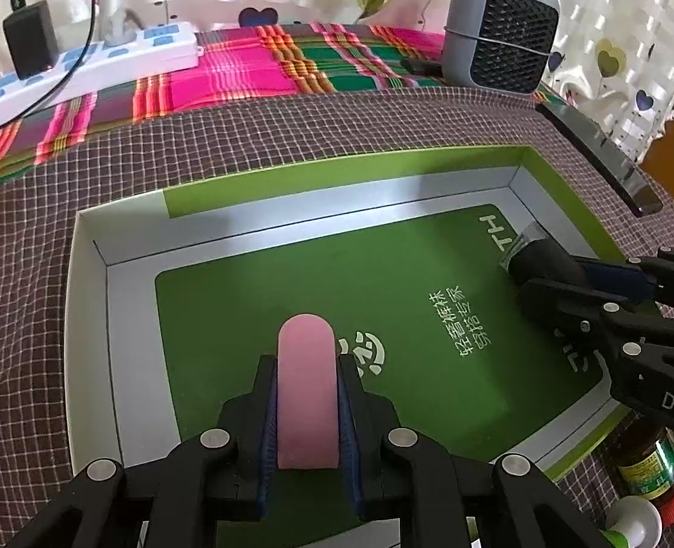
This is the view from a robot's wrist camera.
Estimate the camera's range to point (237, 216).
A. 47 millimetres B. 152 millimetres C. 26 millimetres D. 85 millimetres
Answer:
B.
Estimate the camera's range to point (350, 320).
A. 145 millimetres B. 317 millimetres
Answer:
A.
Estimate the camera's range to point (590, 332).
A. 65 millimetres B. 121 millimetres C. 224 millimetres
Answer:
B.
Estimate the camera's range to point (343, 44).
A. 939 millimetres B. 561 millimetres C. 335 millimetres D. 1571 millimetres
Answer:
C.
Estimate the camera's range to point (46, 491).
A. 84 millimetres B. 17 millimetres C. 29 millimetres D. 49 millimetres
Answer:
A.
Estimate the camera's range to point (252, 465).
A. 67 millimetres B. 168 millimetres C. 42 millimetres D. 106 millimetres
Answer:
A.
